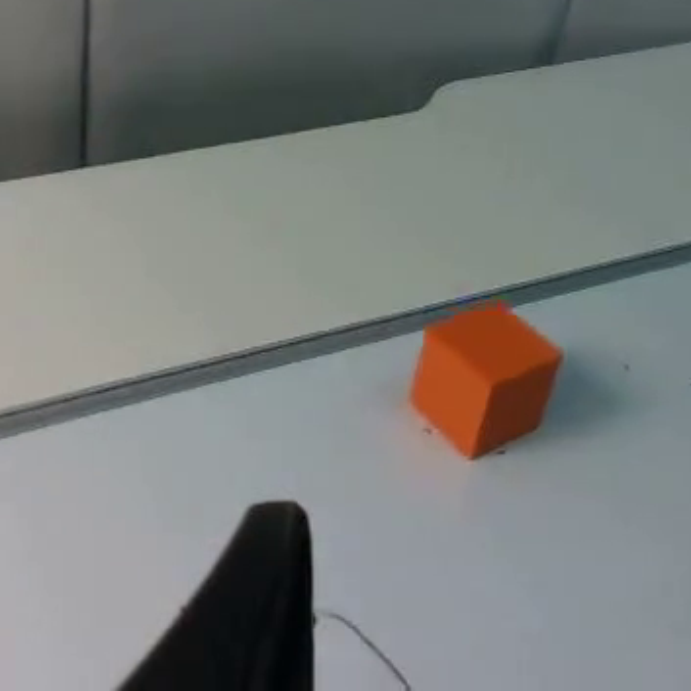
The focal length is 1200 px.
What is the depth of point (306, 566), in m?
0.10
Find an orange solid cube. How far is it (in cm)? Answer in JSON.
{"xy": [484, 378], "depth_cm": 56.2}
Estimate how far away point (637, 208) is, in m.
0.81
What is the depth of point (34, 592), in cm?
49.8
